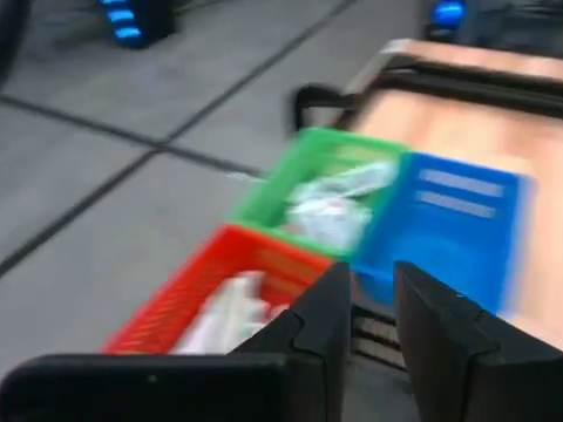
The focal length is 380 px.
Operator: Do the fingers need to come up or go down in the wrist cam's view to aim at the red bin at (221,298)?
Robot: down
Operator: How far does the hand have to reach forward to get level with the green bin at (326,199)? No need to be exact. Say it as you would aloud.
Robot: twenty-seven centimetres
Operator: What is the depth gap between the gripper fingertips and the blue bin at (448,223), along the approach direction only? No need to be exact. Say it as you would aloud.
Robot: twenty-five centimetres
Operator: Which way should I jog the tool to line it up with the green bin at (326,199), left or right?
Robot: left
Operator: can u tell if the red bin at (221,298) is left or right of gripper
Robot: left
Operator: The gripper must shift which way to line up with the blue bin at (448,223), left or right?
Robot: right
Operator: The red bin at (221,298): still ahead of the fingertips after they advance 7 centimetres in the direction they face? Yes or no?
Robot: yes
